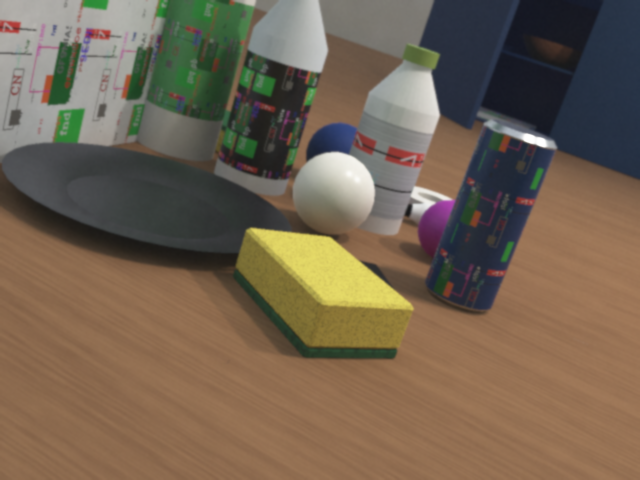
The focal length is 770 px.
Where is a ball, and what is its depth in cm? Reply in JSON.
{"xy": [333, 193], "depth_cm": 59.9}
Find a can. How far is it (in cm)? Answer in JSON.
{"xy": [489, 215], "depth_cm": 53.7}
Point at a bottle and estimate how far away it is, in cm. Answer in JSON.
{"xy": [397, 137], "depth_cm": 66.0}
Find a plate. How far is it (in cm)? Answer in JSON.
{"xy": [141, 195], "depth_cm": 57.3}
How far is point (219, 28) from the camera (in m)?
0.689
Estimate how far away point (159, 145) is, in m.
0.718
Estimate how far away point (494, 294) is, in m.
0.564
